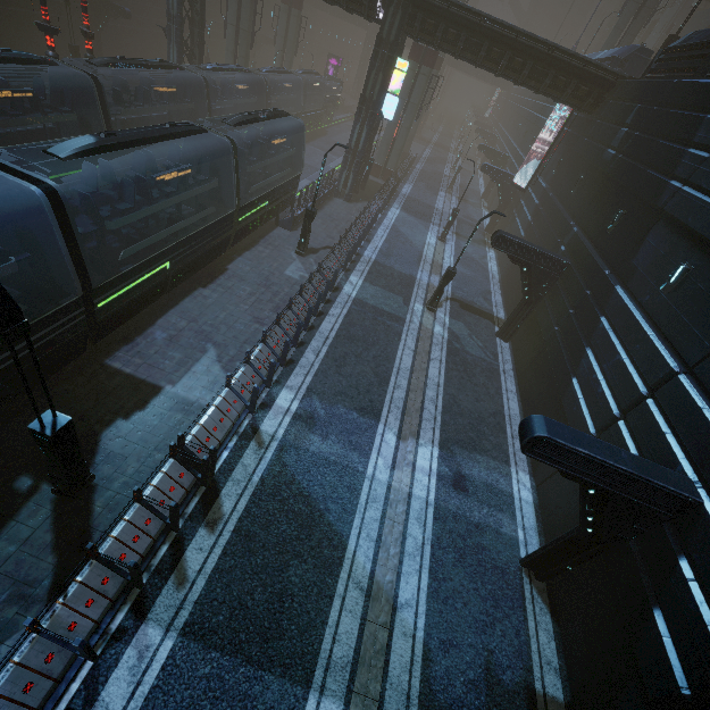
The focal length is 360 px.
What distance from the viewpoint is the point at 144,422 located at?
9947mm

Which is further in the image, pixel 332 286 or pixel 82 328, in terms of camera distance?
pixel 332 286

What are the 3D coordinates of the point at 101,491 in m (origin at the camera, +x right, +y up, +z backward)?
(-5.90, -3.17, -8.39)

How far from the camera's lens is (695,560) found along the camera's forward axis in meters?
6.91

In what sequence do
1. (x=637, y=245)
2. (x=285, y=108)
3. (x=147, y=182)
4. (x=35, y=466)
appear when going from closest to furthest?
(x=35, y=466), (x=147, y=182), (x=637, y=245), (x=285, y=108)

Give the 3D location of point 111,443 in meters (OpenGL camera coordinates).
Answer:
(-6.24, -2.27, -9.25)

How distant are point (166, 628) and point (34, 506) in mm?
3928

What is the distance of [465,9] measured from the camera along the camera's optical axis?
20.5m

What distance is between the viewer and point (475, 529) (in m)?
10.8

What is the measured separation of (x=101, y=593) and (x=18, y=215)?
27.8 ft

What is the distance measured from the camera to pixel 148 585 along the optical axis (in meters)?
7.42

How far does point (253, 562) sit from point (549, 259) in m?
16.7

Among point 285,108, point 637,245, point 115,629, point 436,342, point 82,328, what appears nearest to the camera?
point 115,629

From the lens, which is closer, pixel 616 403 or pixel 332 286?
pixel 616 403

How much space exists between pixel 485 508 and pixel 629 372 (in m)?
5.83

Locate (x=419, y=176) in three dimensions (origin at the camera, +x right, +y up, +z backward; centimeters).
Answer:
(730, 2013, -4125)

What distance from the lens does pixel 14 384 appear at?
8826 millimetres

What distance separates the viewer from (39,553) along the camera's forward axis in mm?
7234

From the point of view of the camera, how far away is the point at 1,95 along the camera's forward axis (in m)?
12.1

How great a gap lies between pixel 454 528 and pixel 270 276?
12.9 m

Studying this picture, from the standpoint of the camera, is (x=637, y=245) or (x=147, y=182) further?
(x=637, y=245)

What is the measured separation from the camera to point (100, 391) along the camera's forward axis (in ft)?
33.4

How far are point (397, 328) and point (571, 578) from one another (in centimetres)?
1113
